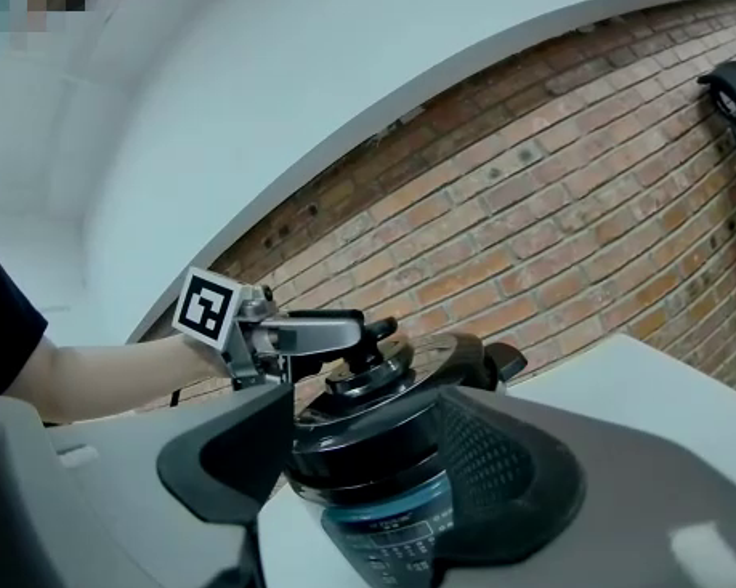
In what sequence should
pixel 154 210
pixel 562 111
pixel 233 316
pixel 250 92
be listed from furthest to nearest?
pixel 154 210, pixel 250 92, pixel 562 111, pixel 233 316

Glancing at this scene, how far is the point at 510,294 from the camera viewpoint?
0.49m

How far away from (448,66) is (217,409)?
0.63m

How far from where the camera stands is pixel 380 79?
0.40 meters

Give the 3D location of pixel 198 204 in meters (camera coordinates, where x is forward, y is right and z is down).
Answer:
(0.654, -0.554, -0.283)

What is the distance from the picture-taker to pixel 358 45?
15.97 inches

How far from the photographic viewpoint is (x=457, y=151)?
49.0 cm

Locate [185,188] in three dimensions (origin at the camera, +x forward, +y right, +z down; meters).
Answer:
(0.684, -0.652, -0.365)

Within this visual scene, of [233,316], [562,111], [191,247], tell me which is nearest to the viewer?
[233,316]

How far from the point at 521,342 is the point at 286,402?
548 millimetres

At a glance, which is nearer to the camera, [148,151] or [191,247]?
[191,247]

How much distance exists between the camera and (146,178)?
83.2 centimetres

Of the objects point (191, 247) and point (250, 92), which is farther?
point (191, 247)

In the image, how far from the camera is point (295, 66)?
1.552 ft

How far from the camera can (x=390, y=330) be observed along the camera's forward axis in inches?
9.96

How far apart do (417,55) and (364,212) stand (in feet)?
1.26

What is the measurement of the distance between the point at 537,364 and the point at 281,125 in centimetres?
83.4

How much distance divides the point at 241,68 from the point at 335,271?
2.538ft

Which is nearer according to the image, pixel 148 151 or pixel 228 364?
pixel 228 364

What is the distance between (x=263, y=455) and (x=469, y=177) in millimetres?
589

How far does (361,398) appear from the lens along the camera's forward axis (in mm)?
213

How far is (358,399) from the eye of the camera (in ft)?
0.69

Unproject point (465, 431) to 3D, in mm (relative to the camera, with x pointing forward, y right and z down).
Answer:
(74, 33, 47)
